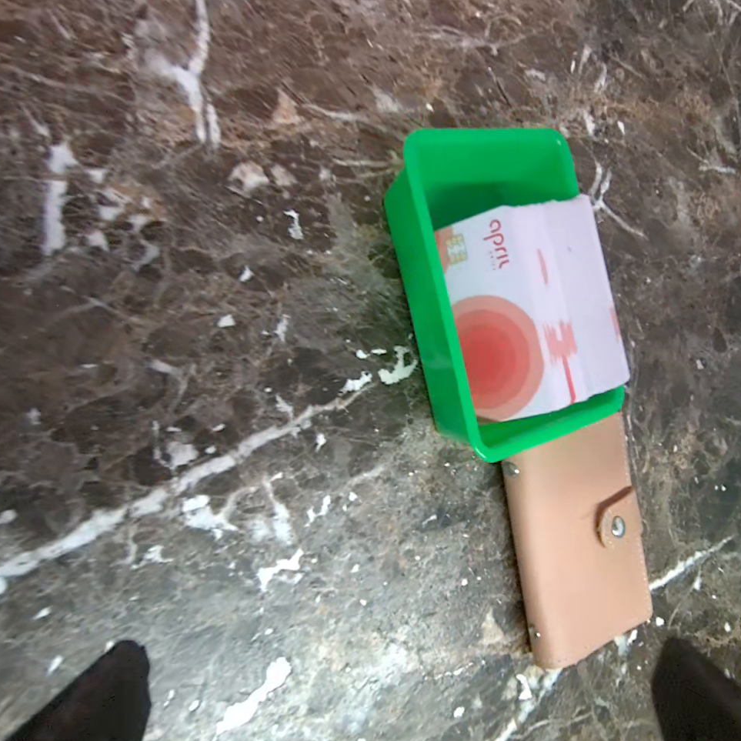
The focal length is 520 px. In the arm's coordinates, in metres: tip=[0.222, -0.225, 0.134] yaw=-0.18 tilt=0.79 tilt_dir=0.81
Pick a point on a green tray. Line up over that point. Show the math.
Green tray: pixel (468, 170)
Where the gripper would land: (243, 564)
Gap right in the picture: about 0.089 m
Gap up in the picture: about 0.163 m
Picture right, in the arm's axes = (cos(yaw), sin(yaw)) = (cos(-0.18), sin(-0.18)) = (0.984, -0.179)
Picture up, in the arm's axes = (-sin(yaw), cos(yaw)) = (0.179, 0.984)
Move = gap right * picture right + gap up * picture up = 0.089 * (0.984, -0.179) + 0.163 * (0.179, 0.984) = (0.117, 0.144) m
Target = tip + move = (0.222, -0.225) + (0.117, 0.144) = (0.339, -0.081) m
Length of the move = sqrt(0.117^2 + 0.144^2) = 0.186 m
Lined up before moving (within 0.02 m)? 0.186 >= 0.02, so no
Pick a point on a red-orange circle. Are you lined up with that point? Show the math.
Red-orange circle: pixel (499, 350)
Where the gripper would land: (243, 564)
Gap right in the picture: about 0.095 m
Gap up in the picture: about 0.080 m
Picture right, in the arm's axes = (cos(yaw), sin(yaw)) = (cos(-0.18), sin(-0.18)) = (0.984, -0.179)
Picture up, in the arm's axes = (-sin(yaw), cos(yaw)) = (0.179, 0.984)
Move = gap right * picture right + gap up * picture up = 0.095 * (0.984, -0.179) + 0.080 * (0.179, 0.984) = (0.108, 0.062) m
Target = tip + move = (0.222, -0.225) + (0.108, 0.062) = (0.330, -0.163) m
Length of the move = sqrt(0.108^2 + 0.062^2) = 0.125 m
Lined up (within 0.02 m)? 0.125 >= 0.02, so no
